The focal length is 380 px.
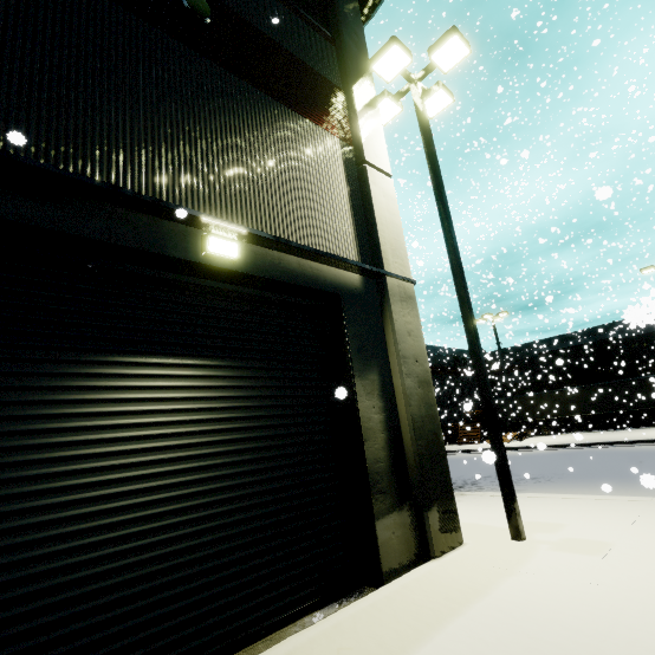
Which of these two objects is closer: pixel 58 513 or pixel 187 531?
pixel 58 513

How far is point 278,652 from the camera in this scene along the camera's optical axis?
3706 millimetres

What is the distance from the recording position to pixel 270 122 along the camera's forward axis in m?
6.52

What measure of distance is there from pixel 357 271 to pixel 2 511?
5675 millimetres

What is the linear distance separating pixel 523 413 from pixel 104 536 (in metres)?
39.7

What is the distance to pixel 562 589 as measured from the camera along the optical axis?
4.52m

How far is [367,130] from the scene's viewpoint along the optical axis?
8.37 metres

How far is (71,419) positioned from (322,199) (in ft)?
17.1

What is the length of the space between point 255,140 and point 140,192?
2437 millimetres

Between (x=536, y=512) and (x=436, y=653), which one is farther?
(x=536, y=512)

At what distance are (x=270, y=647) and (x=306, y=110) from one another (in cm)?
840

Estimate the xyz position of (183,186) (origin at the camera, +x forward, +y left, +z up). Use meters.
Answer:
(4.92, 1.89, 1.84)

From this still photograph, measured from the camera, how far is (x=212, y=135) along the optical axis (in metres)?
5.52

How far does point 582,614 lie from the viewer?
155 inches

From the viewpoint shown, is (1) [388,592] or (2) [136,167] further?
(1) [388,592]

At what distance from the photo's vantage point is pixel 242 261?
17.2 feet

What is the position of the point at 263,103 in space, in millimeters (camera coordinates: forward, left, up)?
(6534, 1120, 3809)

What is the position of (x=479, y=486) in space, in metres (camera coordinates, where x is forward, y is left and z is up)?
(13.49, -5.33, -5.64)

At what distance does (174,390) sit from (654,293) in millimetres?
4300

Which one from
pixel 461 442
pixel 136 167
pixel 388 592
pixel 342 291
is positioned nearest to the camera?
pixel 136 167

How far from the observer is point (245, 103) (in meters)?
6.22

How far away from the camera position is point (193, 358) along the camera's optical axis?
4675mm

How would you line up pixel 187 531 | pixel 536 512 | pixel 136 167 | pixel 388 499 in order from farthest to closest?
pixel 536 512 → pixel 388 499 → pixel 136 167 → pixel 187 531
